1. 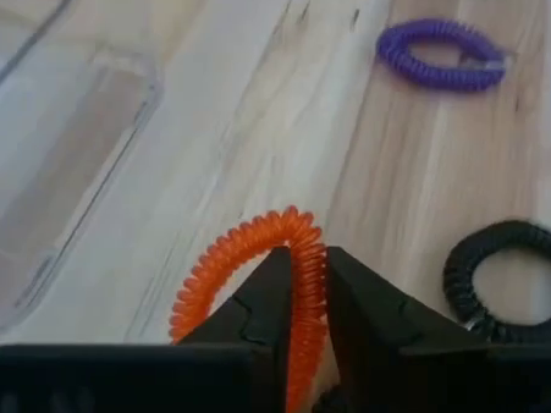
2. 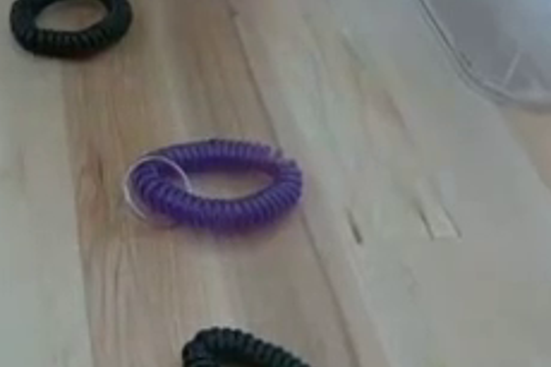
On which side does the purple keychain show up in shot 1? right
